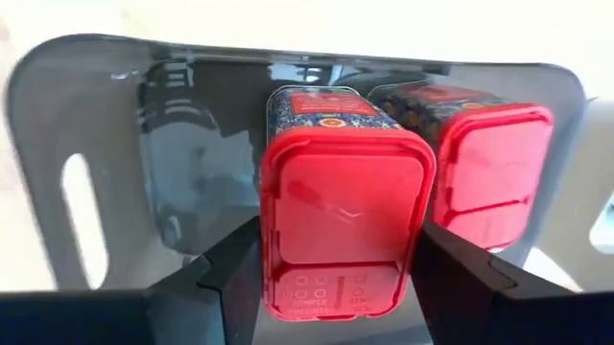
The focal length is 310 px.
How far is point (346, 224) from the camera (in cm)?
8.2
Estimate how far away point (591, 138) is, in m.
0.236
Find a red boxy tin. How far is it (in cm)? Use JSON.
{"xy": [348, 166], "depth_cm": 7.5}
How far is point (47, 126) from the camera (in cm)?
15.7
